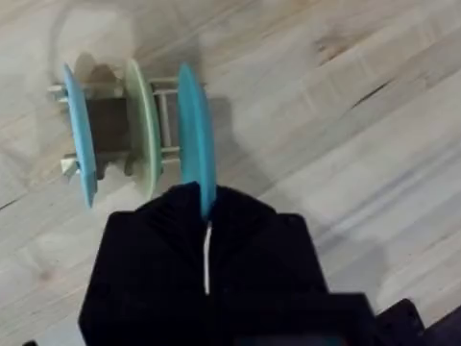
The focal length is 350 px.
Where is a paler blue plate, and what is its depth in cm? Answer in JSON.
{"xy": [77, 135], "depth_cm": 23.4}
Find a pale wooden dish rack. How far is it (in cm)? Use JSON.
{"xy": [114, 130], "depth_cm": 34.8}
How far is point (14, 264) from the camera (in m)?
0.360
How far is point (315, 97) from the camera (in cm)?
38.4
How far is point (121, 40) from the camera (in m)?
0.332
